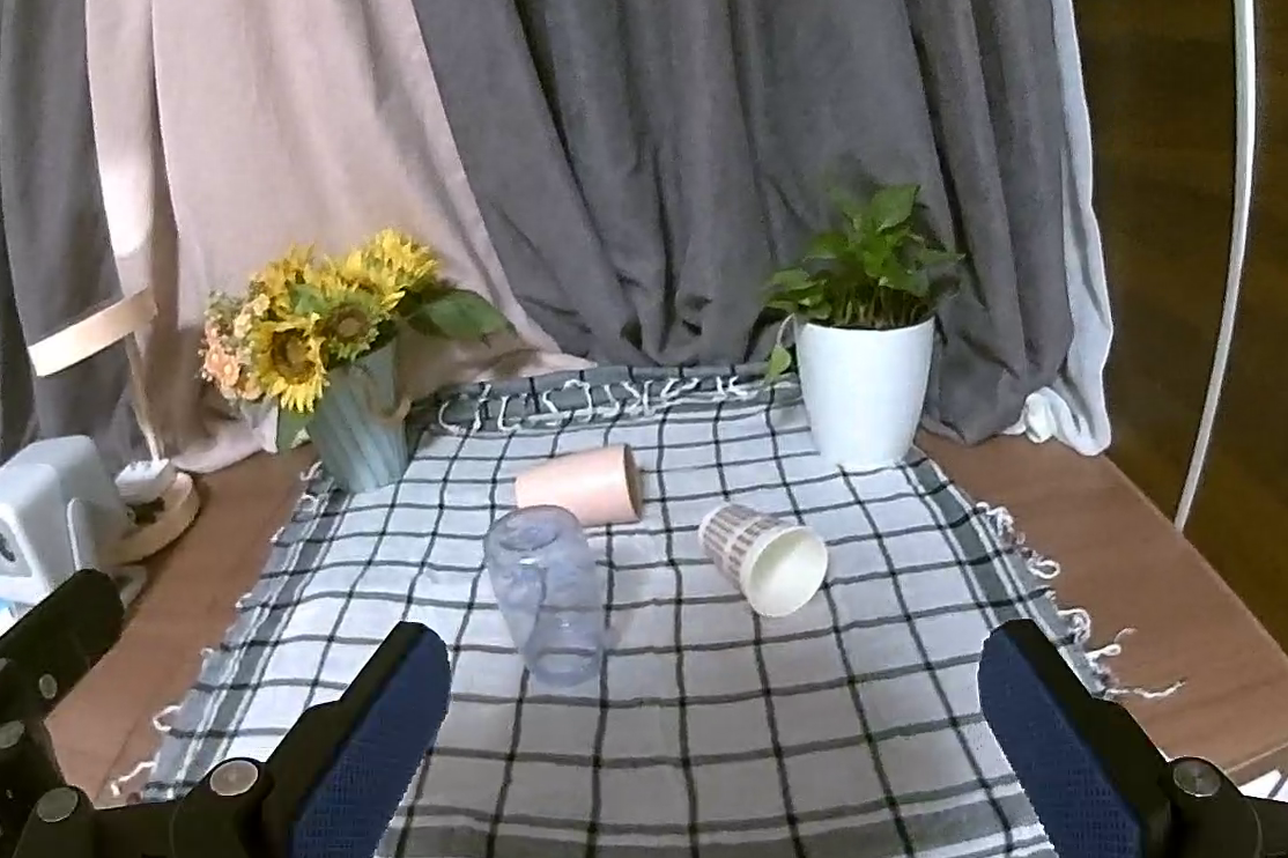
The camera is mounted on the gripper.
Q1. How long is the paper cup at (x=770, y=557), as best you can tell?
A1. 101 millimeters.

Q2. Ignore everything else; how wide is the paper cup at (x=770, y=557)?
A2. 64 millimeters.

Q3. At what distance from the camera does the paper cup at (x=770, y=557) appear?
A3. 514 millimeters.

Q4. Depth reading at the white potted plant at (x=866, y=286)?
A4. 661 millimeters.

Q5. Checking: how far is the checked cloth at (x=757, y=792) from my camera right now?
A5. 388 millimeters.

